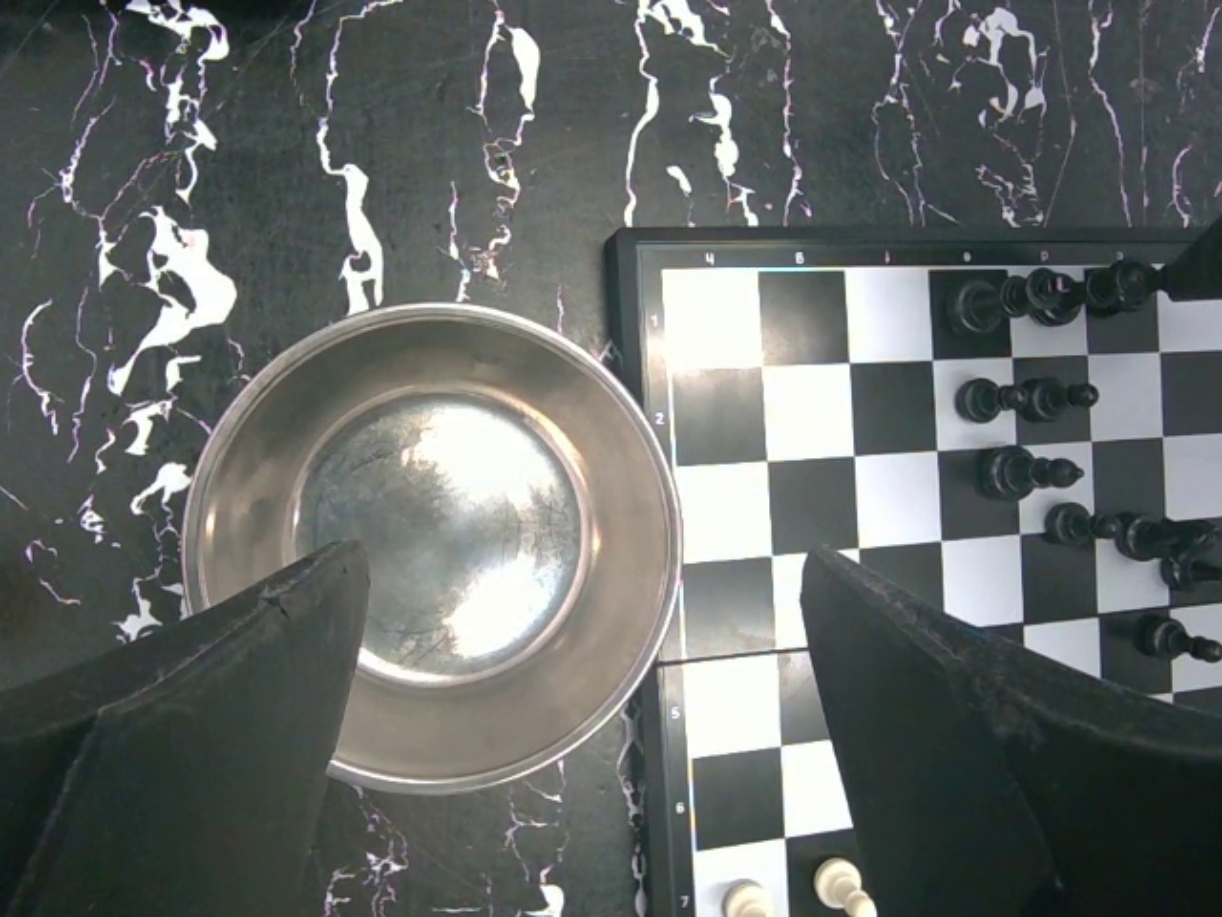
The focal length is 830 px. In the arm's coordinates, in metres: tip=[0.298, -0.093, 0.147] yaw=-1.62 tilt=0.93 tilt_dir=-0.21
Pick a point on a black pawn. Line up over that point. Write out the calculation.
Black pawn: at (1016, 472)
Spot straight below the gripper: (506, 534)
Error right in the picture ≈ 0.173 m
Error up in the picture ≈ 0.023 m
Picture right, in the arm's axes = (cos(yaw), sin(yaw)) = (cos(-1.62), sin(-1.62)) = (-0.049, -0.999)
Picture up, in the arm's axes = (-sin(yaw), cos(yaw)) = (0.999, -0.049)
Move = error right * picture right + error up * picture up = 0.173 * (-0.049, -0.999) + 0.023 * (0.999, -0.049) = (0.015, -0.174) m
New position = tip + move = (0.298, -0.093) + (0.015, -0.174) = (0.313, -0.267) m
Distance to move = sqrt(0.015^2 + (-0.174)^2) = 0.175 m
Lined up to begin with (within 0.02 m)? 0.175 >= 0.02, so no
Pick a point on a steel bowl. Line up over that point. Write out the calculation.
Steel bowl: at (438, 434)
Spot straight below the gripper: (506, 534)
Error right in the picture ≈ -0.023 m
Error up in the picture ≈ 0.032 m
Picture right, in the arm's axes = (cos(yaw), sin(yaw)) = (cos(-1.62), sin(-1.62)) = (-0.049, -0.999)
Picture up, in the arm's axes = (-sin(yaw), cos(yaw)) = (0.999, -0.049)
Move = error right * picture right + error up * picture up = -0.023 * (-0.049, -0.999) + 0.032 * (0.999, -0.049) = (0.033, 0.021) m
New position = tip + move = (0.298, -0.093) + (0.033, 0.021) = (0.331, -0.072) m
Distance to move = sqrt(0.033^2 + 0.021^2) = 0.039 m
Lined up to begin with (within 0.02 m)? 0.039 >= 0.02, so no
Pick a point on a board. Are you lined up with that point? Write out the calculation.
Board: at (802, 363)
Spot straight below the gripper: (506, 534)
Error right in the picture ≈ 0.096 m
Error up in the picture ≈ 0.058 m
Picture right, in the arm's axes = (cos(yaw), sin(yaw)) = (cos(-1.62), sin(-1.62)) = (-0.049, -0.999)
Picture up, in the arm's axes = (-sin(yaw), cos(yaw)) = (0.999, -0.049)
Move = error right * picture right + error up * picture up = 0.096 * (-0.049, -0.999) + 0.058 * (0.999, -0.049) = (0.053, -0.099) m
New position = tip + move = (0.298, -0.093) + (0.053, -0.099) = (0.351, -0.192) m
Distance to move = sqrt(0.053^2 + (-0.099)^2) = 0.112 m
Lined up (within 0.02 m)? 0.112 >= 0.02, so no
